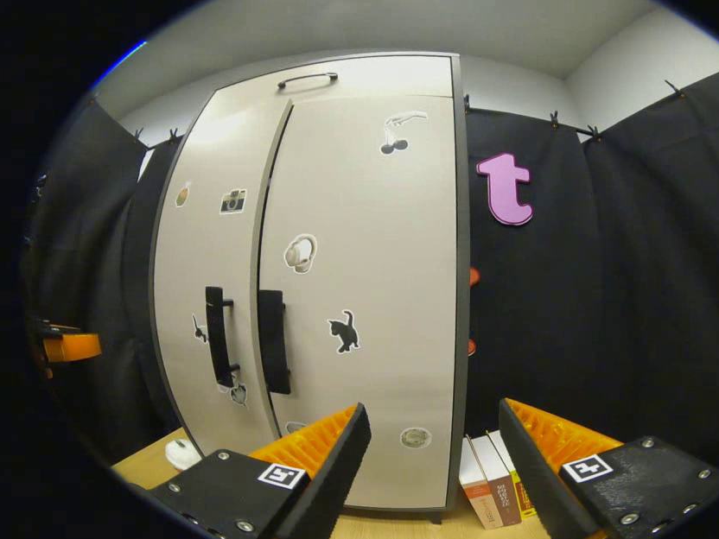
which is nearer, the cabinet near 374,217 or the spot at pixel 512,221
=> cabinet near 374,217
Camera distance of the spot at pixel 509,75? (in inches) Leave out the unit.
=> 54.0
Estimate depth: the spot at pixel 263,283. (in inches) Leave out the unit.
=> 19.1
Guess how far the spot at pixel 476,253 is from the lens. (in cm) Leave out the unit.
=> 109.1
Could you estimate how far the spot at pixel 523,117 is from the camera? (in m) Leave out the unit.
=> 1.201
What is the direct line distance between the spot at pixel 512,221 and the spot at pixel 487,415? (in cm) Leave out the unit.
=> 100.9
